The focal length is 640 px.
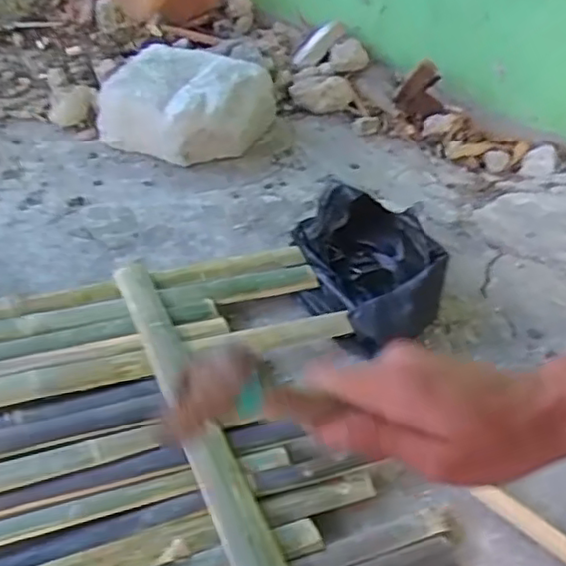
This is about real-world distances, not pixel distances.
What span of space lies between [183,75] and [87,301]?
48.1cm

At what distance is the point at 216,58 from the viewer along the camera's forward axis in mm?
1080

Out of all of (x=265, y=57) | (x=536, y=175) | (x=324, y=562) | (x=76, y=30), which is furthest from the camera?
(x=76, y=30)

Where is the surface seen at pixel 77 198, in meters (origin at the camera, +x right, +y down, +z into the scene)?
(-0.301, -0.123, 0.935)

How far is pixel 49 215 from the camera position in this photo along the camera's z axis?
2.990ft

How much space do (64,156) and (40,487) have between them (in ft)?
2.171

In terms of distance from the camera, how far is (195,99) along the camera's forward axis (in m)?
0.986

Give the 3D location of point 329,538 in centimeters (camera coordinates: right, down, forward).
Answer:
(3.6, 20.0, 49.8)

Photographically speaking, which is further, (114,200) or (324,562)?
(114,200)

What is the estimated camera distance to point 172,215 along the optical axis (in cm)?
89.3

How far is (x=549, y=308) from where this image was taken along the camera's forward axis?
2.425 feet

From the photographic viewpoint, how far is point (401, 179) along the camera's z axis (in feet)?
3.270

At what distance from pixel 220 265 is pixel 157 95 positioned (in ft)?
1.245

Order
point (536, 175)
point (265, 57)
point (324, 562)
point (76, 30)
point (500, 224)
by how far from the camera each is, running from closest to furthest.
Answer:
point (324, 562) < point (500, 224) < point (536, 175) < point (265, 57) < point (76, 30)

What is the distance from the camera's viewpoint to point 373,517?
0.514m

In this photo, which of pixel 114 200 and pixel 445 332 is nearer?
pixel 445 332

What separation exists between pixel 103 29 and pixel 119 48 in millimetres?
73

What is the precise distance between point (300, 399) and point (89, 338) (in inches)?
14.82

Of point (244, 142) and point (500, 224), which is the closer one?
point (500, 224)

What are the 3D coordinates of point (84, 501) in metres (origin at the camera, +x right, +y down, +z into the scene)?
(-0.155, 0.171, 0.497)

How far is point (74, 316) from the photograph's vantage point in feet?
2.193

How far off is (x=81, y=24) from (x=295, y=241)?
909mm

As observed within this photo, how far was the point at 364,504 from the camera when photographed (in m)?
0.523
